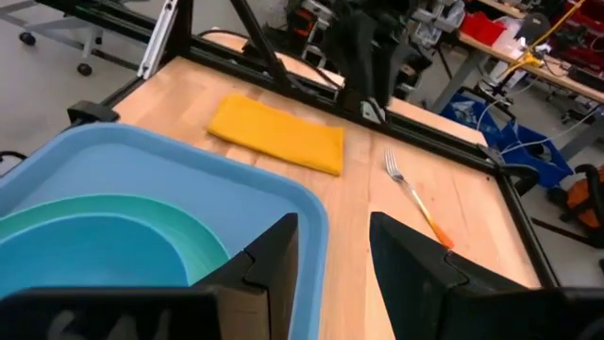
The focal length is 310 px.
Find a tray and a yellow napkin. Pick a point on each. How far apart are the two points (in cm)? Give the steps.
Tray: at (104, 159), depth ≈ 38.5 cm
Yellow napkin: at (260, 127), depth ≈ 51.6 cm
Difference in the image plane ≈ 19.1 cm
Depth difference = 51.6 − 38.5 = 13.1 cm
Distance = √(difference in the image plane² + depth difference²) = √(19.1² + 13.1²) = 23.2 cm
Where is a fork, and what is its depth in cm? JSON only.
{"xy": [393, 171], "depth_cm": 55.6}
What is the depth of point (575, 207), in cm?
218.4
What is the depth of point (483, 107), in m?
2.677
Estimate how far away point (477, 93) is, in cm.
316.1
